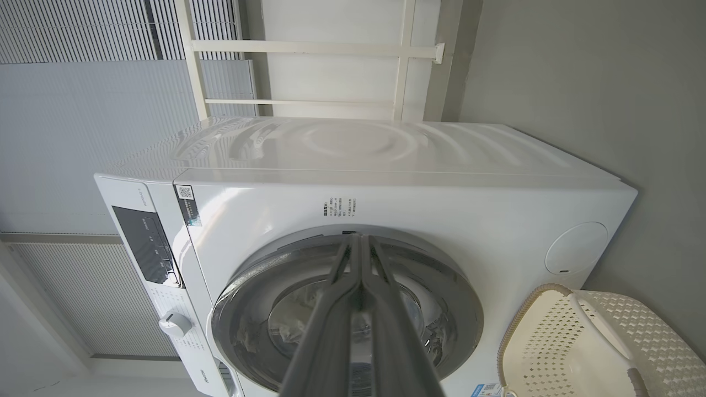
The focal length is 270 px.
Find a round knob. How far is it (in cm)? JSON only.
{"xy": [175, 324], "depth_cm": 40.7}
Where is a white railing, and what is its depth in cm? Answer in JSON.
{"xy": [403, 51], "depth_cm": 95.4}
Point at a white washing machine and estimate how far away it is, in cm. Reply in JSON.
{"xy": [241, 199], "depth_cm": 32.5}
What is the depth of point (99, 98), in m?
1.047
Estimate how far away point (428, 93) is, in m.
1.067
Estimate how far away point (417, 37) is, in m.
1.011
